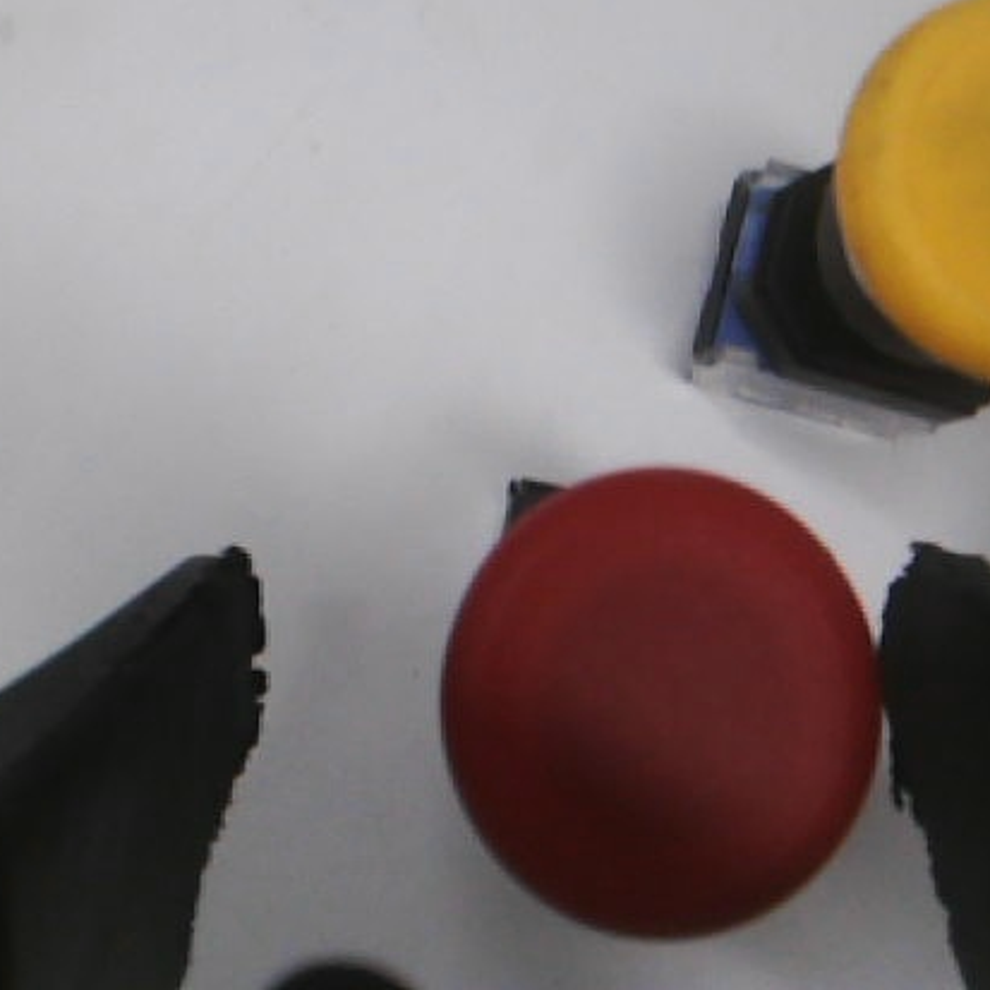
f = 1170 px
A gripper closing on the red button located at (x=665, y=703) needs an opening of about 3.8 cm.
